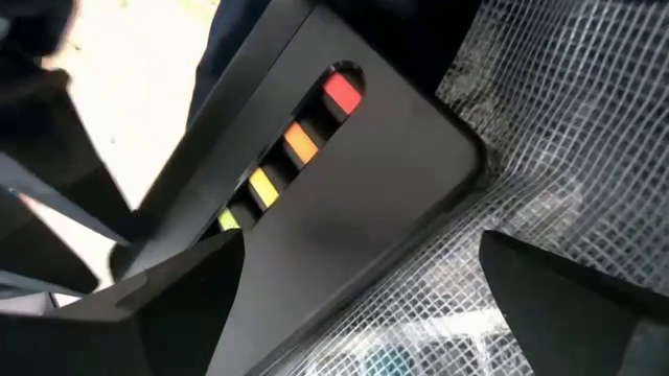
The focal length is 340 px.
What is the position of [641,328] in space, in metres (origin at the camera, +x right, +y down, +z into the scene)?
(0.053, 0.024, 0.057)

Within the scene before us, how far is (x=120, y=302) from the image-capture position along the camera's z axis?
61mm

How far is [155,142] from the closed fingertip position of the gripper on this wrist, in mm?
208

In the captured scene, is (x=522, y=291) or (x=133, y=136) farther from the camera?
(x=133, y=136)

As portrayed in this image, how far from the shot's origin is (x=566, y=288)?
0.07 m

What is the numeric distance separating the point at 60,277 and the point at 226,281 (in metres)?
0.15

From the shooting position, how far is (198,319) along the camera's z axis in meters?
0.08

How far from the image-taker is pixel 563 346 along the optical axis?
74 millimetres

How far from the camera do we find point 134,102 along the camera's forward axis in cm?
26.9

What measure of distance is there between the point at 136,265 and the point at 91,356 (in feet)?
0.48

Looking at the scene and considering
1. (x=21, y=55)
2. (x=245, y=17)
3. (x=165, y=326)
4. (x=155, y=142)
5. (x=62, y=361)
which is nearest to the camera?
(x=62, y=361)

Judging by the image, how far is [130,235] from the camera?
17.0 cm

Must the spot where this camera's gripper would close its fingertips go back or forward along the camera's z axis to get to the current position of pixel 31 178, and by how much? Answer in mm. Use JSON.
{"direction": "forward", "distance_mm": 33}

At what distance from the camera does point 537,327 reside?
81mm

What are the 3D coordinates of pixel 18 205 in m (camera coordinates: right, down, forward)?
(-0.133, 0.007, 0.142)

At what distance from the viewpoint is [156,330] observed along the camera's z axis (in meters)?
0.06

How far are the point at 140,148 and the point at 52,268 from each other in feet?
0.35

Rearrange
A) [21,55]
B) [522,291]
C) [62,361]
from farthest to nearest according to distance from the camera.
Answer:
1. [21,55]
2. [522,291]
3. [62,361]

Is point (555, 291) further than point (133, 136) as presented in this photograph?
No

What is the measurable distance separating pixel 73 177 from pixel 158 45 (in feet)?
0.47

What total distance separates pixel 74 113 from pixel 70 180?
0.03 meters

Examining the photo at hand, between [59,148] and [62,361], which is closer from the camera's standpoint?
[62,361]

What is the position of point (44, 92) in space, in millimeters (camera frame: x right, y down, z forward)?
(-123, -41, 143)

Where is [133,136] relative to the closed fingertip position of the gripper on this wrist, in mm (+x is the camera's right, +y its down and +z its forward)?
(-170, -61, 159)

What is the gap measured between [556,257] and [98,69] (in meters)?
0.37

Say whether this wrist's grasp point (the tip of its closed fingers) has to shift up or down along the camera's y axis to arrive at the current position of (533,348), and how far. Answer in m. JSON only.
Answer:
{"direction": "down", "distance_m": 0.021}

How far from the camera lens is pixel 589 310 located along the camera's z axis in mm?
67
